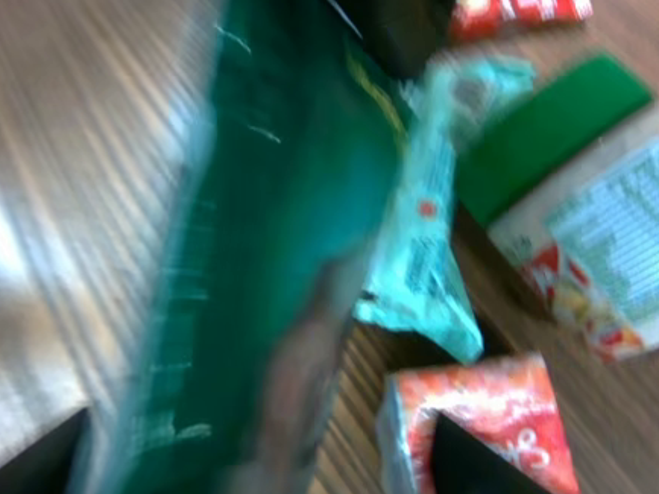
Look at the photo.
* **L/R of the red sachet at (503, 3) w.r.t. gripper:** Right.
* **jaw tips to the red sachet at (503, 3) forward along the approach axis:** 17.4 centimetres.
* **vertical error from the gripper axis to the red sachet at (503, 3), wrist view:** Up: 8.1 centimetres.
